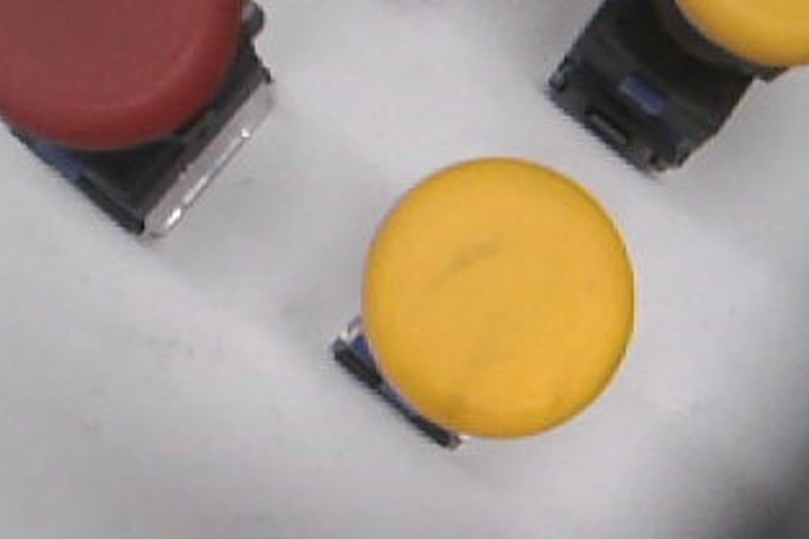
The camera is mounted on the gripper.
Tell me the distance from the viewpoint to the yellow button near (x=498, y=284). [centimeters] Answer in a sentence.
The estimated depth of the yellow button near (x=498, y=284) from the camera is 17.1 centimeters.
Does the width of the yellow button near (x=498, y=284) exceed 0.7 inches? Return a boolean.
True
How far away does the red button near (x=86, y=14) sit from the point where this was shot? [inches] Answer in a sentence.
From where the picture was taken, the red button near (x=86, y=14) is about 6.3 inches away.
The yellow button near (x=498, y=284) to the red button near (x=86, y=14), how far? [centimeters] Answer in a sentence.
The straight-line distance between the yellow button near (x=498, y=284) and the red button near (x=86, y=14) is 6.2 centimeters.
